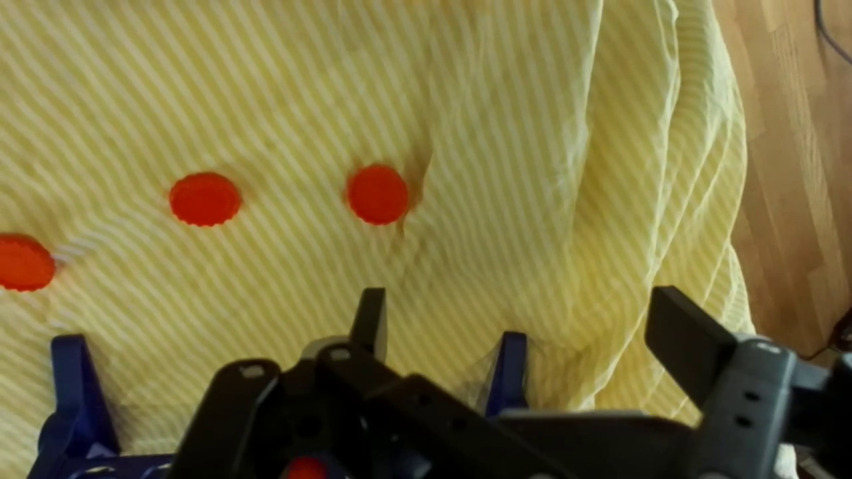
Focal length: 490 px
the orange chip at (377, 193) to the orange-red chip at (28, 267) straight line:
17.4 cm.
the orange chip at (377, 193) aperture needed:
3.1 cm.
